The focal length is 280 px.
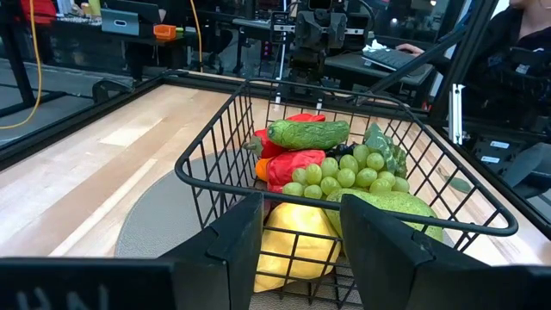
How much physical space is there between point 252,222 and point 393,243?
0.04m

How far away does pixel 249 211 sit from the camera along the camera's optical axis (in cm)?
8.6

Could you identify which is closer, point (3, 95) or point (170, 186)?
point (170, 186)

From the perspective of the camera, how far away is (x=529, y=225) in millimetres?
397

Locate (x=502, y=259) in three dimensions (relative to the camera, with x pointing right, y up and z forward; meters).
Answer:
(0.273, -0.124, 0.335)

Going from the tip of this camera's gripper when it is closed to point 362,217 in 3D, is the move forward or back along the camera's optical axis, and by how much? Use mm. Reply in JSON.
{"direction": "back", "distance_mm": 26}

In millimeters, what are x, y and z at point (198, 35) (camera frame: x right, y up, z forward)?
(-637, 977, 2218)

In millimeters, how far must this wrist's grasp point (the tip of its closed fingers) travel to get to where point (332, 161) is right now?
200

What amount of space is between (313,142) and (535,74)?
26.38 inches

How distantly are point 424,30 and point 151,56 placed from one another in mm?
2896

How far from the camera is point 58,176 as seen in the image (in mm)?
368

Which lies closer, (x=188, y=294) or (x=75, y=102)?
(x=188, y=294)

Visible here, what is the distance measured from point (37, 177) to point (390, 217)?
0.44 meters

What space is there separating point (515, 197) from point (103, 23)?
2.20m

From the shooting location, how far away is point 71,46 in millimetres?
3092

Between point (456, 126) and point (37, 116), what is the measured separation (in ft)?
9.72

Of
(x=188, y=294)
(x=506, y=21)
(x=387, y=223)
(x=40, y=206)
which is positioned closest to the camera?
(x=188, y=294)

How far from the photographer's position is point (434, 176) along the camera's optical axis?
0.53m

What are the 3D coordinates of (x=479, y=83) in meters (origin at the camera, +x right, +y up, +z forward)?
(0.510, 0.187, 0.696)

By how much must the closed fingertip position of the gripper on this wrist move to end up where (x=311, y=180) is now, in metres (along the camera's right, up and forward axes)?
(0.025, -0.005, 0.186)

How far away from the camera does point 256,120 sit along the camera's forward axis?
64.8 centimetres

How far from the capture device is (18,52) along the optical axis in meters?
2.40

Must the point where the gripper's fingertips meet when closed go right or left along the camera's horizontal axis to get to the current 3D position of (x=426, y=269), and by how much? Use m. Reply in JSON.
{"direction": "right", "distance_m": 0.019}

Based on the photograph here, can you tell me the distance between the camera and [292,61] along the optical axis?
58.4cm

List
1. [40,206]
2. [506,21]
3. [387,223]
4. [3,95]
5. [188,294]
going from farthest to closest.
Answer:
[3,95] > [506,21] > [40,206] > [387,223] > [188,294]

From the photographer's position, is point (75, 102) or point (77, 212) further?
point (75, 102)

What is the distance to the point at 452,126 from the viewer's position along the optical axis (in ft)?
2.19
